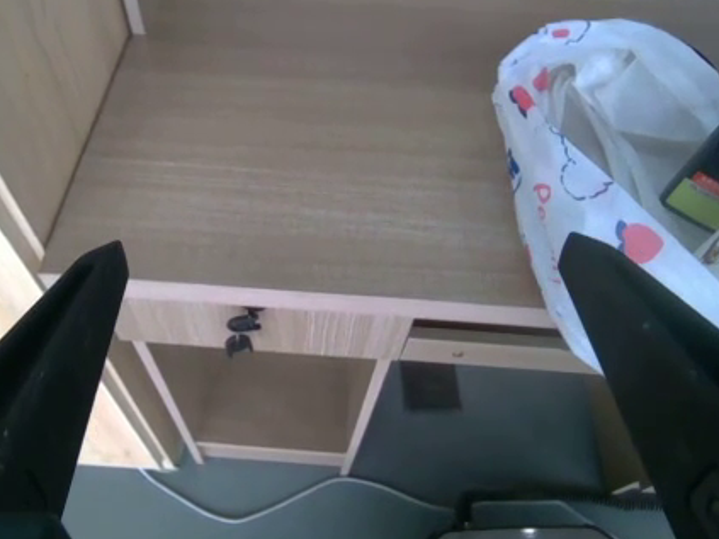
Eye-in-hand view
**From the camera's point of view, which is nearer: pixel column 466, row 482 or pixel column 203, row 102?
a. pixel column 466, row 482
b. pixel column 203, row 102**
b

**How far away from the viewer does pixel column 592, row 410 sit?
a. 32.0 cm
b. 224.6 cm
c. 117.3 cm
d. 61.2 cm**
c

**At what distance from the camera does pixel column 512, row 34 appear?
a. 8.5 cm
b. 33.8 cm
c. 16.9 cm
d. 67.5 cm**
d

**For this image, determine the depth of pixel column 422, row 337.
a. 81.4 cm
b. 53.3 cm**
b

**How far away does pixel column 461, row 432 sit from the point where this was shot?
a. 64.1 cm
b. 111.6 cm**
b

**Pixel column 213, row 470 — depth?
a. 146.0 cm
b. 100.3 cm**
b

